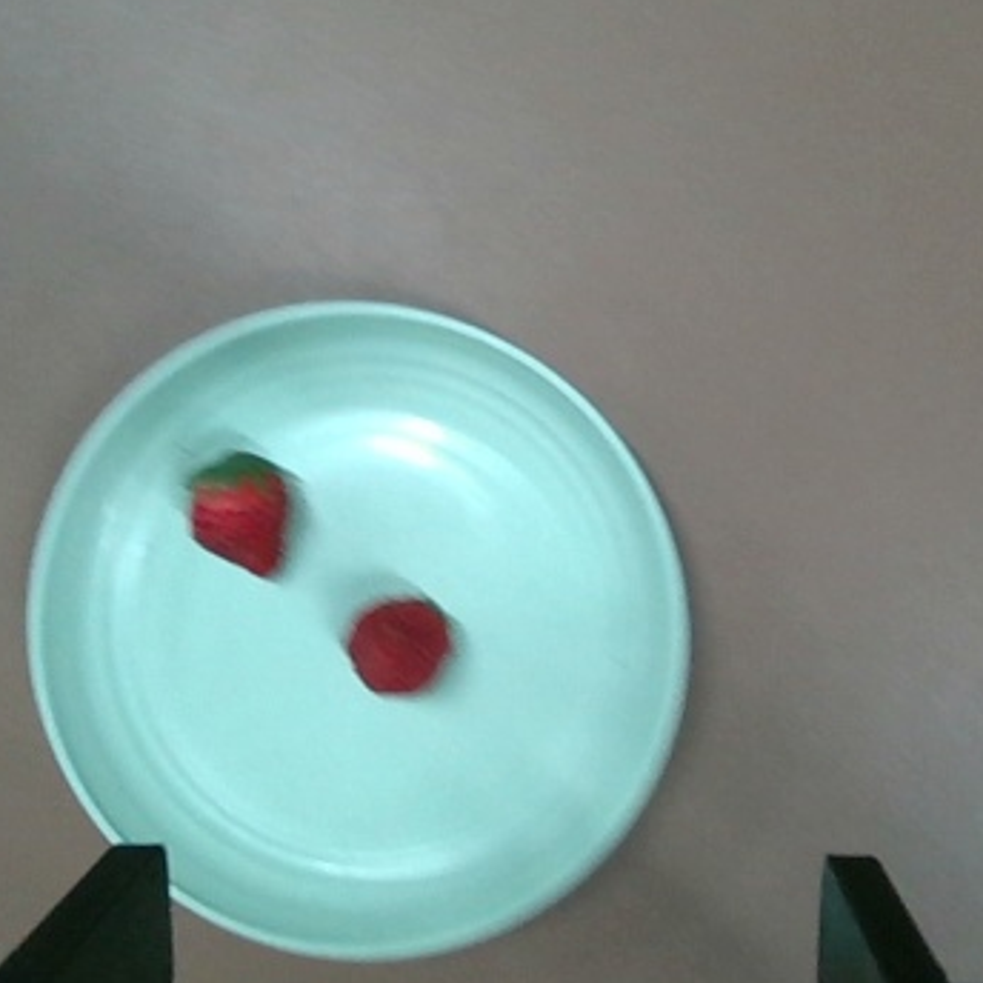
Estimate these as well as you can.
After spinning the image half a turn, is the strawberry @ (x=235, y=498) on the right-hand side?

yes

Is more or less of the plate @ (x=332, y=815) found on the photo's right half than on its left half?

less

Suppose someone pokes the strawberry @ (x=235, y=498) so it slides left in the picture; does it go toward the centre or away from the centre of the frame?

away from the centre

